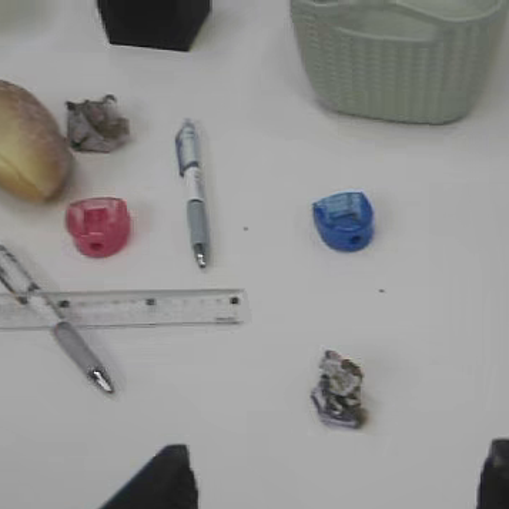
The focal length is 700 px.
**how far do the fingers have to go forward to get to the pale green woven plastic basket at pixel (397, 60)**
401 millimeters.

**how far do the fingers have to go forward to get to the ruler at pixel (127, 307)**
290 millimeters.

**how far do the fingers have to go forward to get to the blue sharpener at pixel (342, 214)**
330 millimeters.

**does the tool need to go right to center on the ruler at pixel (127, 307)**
No.

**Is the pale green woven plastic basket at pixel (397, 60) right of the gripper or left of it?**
Right.

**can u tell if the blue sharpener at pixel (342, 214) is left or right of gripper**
Right.

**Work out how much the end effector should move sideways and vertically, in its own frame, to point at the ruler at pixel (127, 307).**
Left 119 millimeters and down 97 millimeters.

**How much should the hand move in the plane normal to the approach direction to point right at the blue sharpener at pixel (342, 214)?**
Right 12 millimeters and down 52 millimeters.

